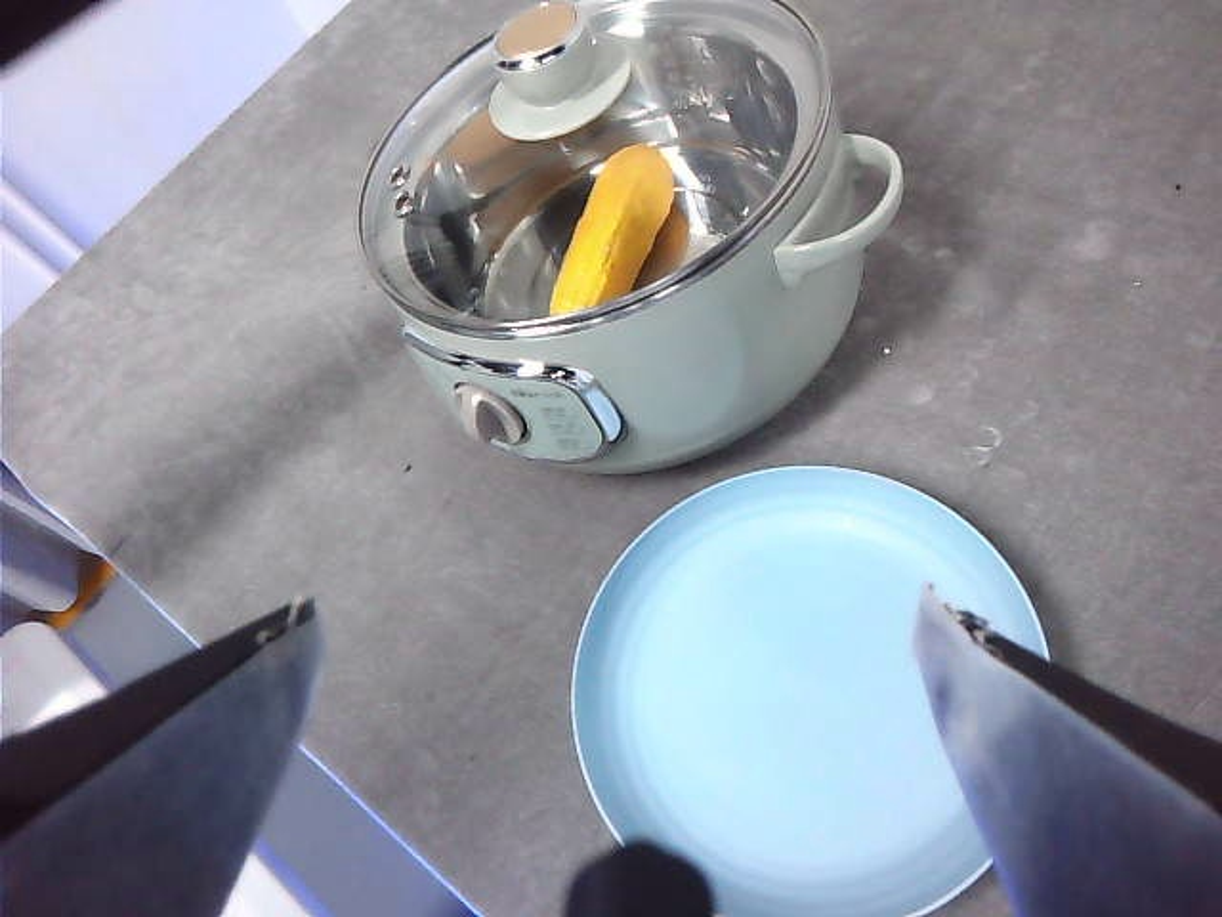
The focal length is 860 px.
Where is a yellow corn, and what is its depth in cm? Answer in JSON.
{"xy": [625, 211], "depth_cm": 46.2}
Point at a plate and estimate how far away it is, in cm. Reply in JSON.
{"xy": [757, 734], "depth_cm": 37.5}
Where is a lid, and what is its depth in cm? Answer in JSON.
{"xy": [468, 209], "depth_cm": 48.6}
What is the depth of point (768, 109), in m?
0.44
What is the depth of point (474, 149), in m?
0.48
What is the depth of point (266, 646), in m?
0.11
